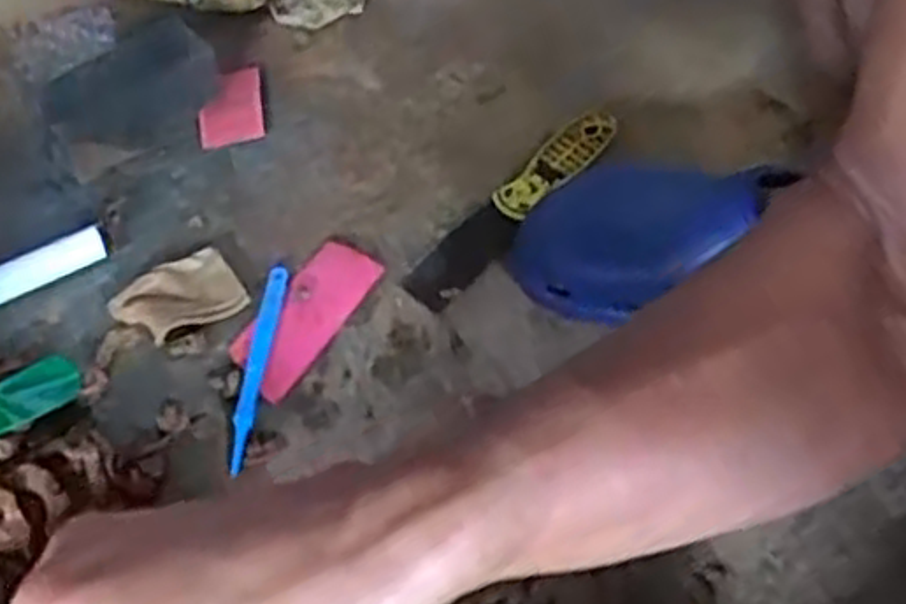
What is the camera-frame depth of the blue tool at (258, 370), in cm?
64.5
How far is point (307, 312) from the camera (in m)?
0.67
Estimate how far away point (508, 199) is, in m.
0.71
